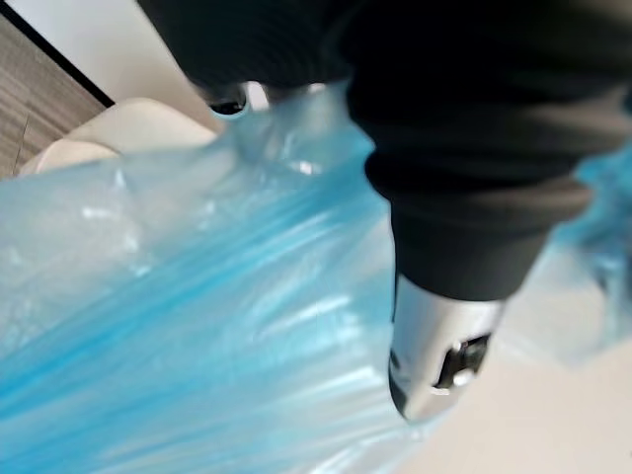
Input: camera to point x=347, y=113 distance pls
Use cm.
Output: 8.0 centimetres.
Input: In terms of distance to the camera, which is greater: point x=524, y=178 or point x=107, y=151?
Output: Point x=107, y=151.
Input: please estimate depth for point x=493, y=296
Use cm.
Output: 9.3 centimetres.
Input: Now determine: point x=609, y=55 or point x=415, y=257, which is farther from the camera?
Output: Point x=415, y=257.
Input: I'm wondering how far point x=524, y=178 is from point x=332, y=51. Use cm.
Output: 5.5 centimetres.
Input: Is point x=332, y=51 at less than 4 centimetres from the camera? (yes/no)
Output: No.
